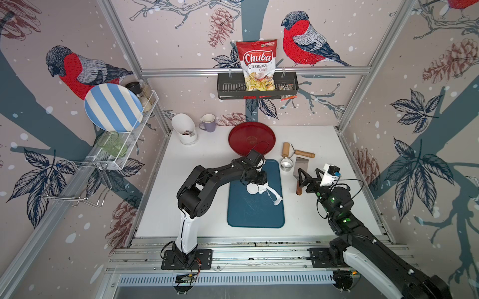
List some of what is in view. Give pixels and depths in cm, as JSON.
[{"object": "wooden dough roller", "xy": [286, 146], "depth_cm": 111.5}, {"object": "spice jar silver lid", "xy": [147, 97], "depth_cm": 86.8}, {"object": "spice jar dark lid", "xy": [135, 88], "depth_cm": 80.3}, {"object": "white cutlery holder", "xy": [184, 125], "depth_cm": 109.8}, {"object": "blue striped plate", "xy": [114, 107], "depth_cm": 74.5}, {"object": "aluminium base rail", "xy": [237, 262], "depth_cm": 74.5}]
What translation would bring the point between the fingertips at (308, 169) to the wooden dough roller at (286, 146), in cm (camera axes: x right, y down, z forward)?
-2.7, -9.7, 31.9
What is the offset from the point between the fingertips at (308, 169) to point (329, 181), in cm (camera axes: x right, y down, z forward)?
4.3, 3.3, -10.6
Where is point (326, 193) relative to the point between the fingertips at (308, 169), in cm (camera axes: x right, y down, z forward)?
3.0, 7.8, -11.2
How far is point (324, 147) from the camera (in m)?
1.143
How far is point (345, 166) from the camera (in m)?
1.051
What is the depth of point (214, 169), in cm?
59.4
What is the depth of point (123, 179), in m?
0.857
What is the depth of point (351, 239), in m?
0.571
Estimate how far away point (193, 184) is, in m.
0.543
